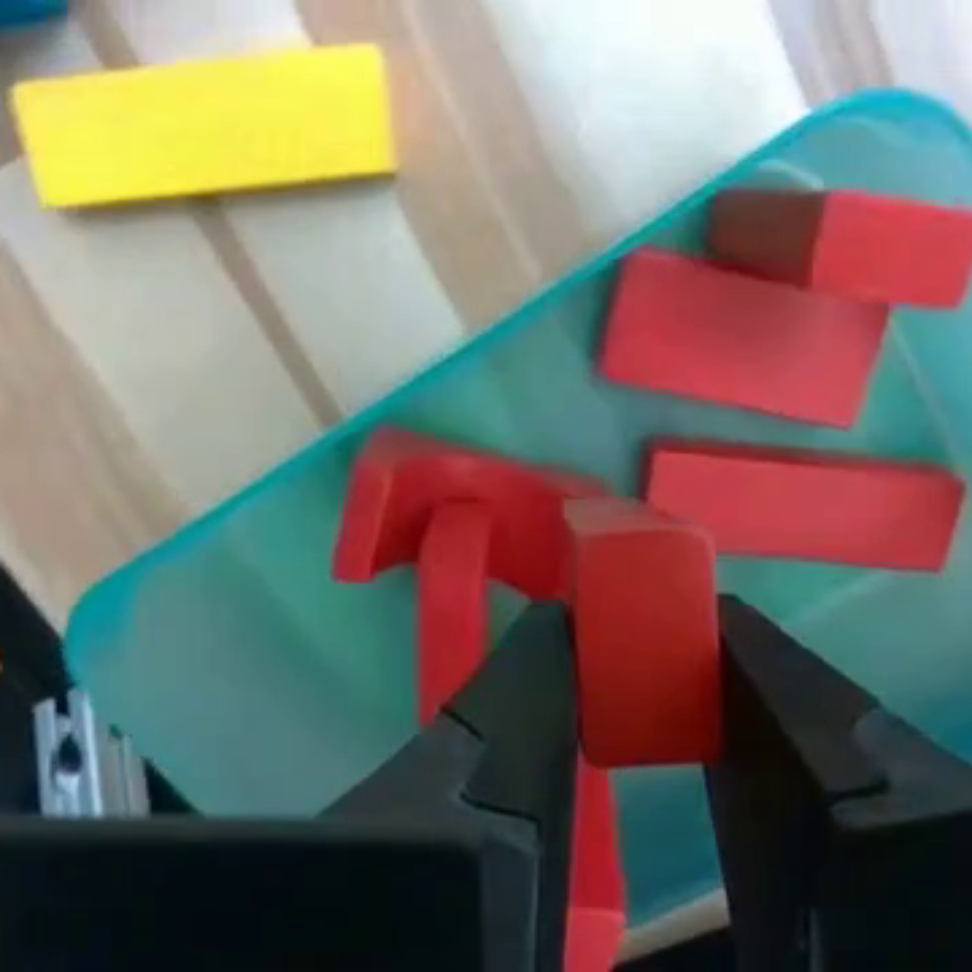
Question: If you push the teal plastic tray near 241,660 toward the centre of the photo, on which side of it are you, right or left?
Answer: left

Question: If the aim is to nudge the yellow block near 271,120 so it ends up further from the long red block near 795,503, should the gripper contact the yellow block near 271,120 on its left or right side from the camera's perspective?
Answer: right

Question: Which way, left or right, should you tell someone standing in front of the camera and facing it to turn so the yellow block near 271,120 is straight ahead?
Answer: right

